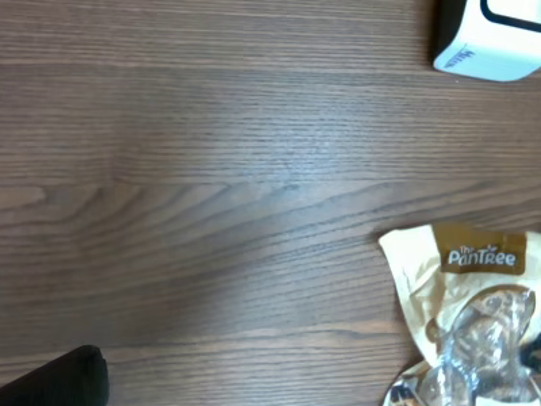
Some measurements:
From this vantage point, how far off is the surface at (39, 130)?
Roughly 0.345m
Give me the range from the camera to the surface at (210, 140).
Roughly 0.357m
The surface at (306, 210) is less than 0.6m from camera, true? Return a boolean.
True
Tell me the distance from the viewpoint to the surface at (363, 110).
Roughly 0.368m
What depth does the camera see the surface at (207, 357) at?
Roughly 0.361m
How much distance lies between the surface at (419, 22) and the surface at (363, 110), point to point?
Roughly 0.094m
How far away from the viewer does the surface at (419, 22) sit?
Roughly 0.372m
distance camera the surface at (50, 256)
Roughly 0.348m
